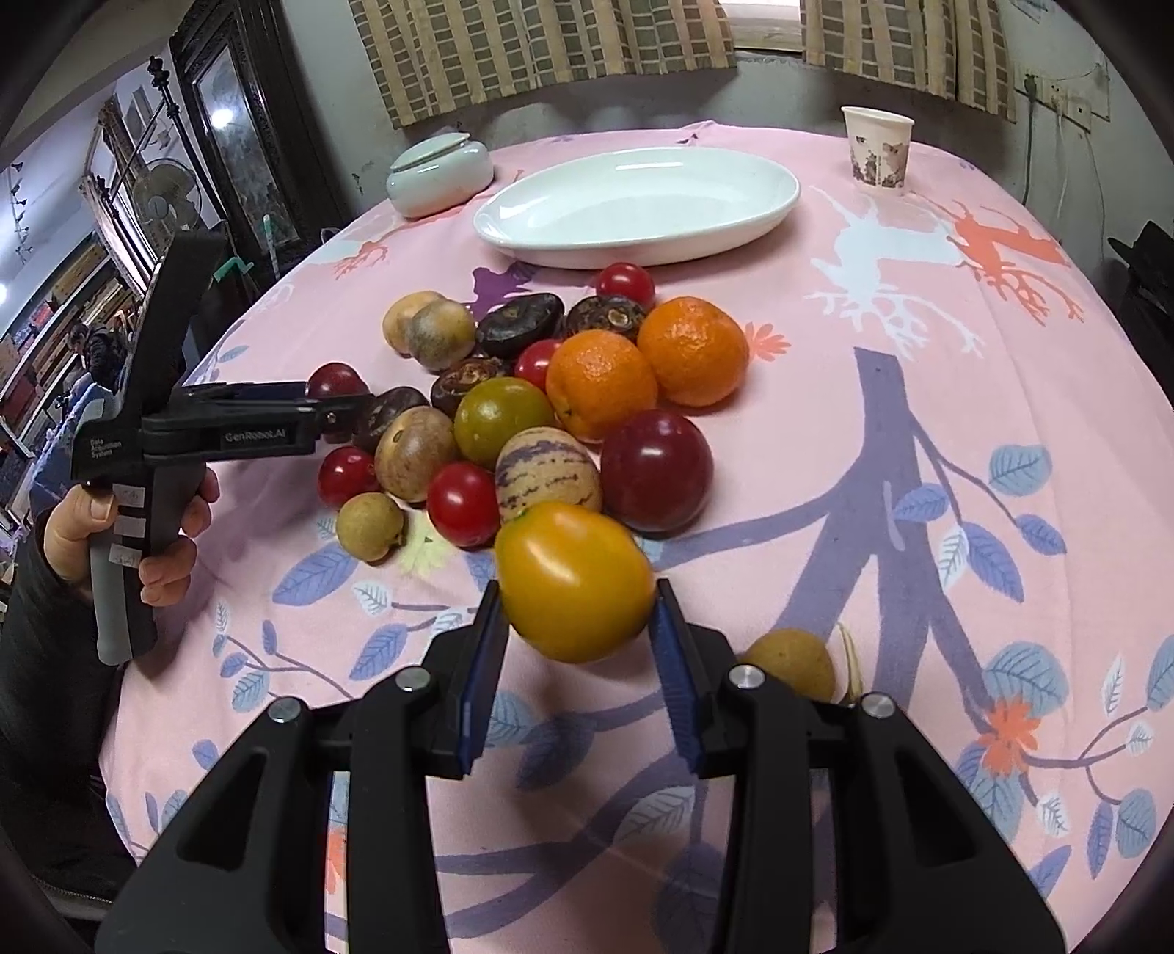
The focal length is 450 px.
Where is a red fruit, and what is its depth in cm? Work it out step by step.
Pixel: (462, 494)
Opposite edges: (455, 462), (468, 547)
Apparent size = sqrt((468 - 455)^2 + (547 - 462)^2) = 86 px
Physical size: about 3.1 cm
Distance from the camera = focal length * physical size / apparent size = 450 * 3.1 / 86 = 16.2 cm
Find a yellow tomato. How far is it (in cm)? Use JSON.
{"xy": [577, 581], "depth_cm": 9.8}
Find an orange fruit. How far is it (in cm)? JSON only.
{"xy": [695, 349], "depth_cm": 16.2}
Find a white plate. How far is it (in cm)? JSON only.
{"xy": [662, 203], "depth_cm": 32.0}
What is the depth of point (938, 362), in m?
0.167
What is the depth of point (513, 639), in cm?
14.3
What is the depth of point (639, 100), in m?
0.786
